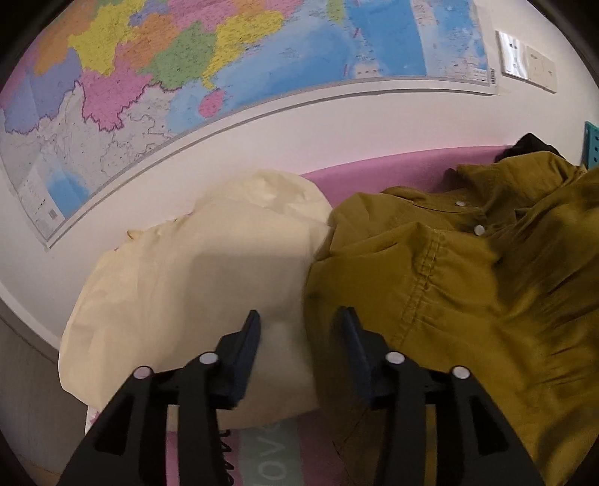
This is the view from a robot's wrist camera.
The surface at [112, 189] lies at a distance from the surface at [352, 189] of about 356 millimetres.
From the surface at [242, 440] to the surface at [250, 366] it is 106 millimetres.
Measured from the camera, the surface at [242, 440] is 131 millimetres away.
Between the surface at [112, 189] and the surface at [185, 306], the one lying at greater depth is the surface at [112, 189].
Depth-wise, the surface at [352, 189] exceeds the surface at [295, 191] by 67 millimetres.
